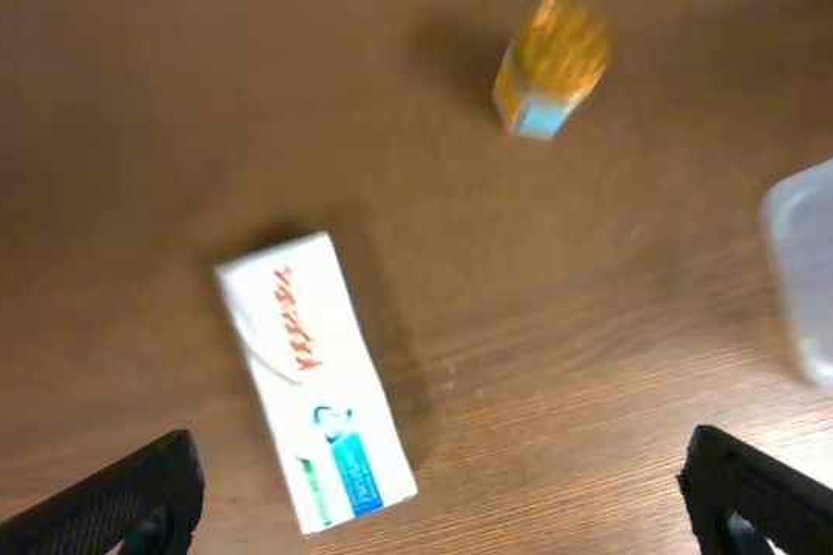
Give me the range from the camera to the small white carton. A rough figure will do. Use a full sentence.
The distance between the lens and the small white carton is 21 centimeters.
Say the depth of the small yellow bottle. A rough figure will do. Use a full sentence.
Measured from the camera, the small yellow bottle is 21 centimeters away.
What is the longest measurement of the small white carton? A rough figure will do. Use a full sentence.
The real-world length of the small white carton comes to approximately 12 centimeters.
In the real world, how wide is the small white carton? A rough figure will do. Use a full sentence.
To fit around the small white carton, the fingers should spread 5 centimeters.
